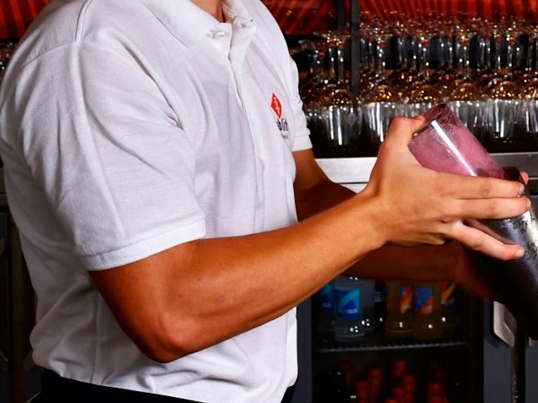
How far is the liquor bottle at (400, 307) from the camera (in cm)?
269.5
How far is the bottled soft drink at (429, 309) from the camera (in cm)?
269.3
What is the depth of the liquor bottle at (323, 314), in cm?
266.0
